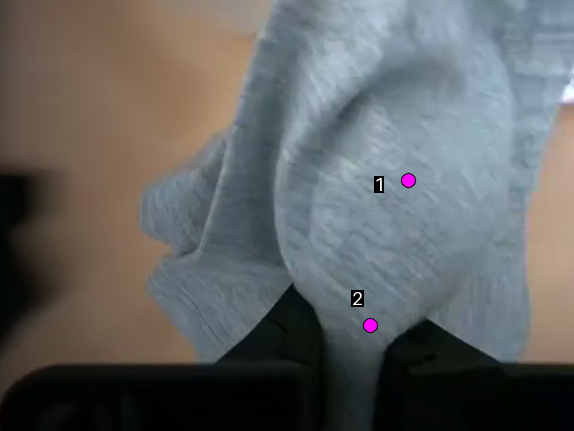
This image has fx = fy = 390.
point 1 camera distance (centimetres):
8.4
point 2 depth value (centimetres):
7.2
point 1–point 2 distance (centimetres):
3.3
